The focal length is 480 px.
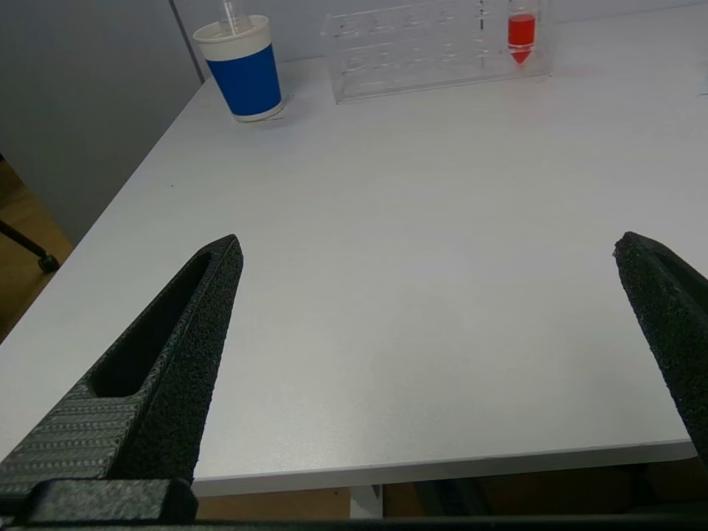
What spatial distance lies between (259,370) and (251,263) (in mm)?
100

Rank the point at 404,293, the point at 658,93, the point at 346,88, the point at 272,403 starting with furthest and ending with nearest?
the point at 346,88 > the point at 658,93 > the point at 404,293 > the point at 272,403

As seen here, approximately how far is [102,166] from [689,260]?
0.96 m

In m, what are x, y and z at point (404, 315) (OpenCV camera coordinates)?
(0.031, 0.030, 0.285)

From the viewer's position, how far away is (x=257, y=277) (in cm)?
33.9

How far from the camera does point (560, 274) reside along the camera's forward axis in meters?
0.28

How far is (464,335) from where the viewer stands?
0.26 metres

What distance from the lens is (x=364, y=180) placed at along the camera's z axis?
1.339 feet

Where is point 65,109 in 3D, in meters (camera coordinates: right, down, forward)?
(-0.492, -0.268, 0.854)

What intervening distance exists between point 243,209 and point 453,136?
0.20 m

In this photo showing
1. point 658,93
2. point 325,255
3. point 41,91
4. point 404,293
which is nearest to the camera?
point 404,293

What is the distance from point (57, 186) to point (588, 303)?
3.371 ft

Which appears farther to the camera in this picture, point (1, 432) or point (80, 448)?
point (1, 432)

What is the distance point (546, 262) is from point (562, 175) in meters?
0.10

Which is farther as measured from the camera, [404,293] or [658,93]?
[658,93]

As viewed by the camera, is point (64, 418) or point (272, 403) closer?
point (64, 418)

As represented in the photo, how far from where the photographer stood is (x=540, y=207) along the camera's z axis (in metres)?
0.33

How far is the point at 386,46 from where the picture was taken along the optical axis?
554 mm

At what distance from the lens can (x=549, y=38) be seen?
0.58 meters

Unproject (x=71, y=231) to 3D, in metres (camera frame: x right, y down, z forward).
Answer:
(-0.599, -0.072, 1.068)

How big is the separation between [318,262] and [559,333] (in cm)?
16.6

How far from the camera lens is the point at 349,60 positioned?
1.806 ft

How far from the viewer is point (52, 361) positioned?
0.32 m
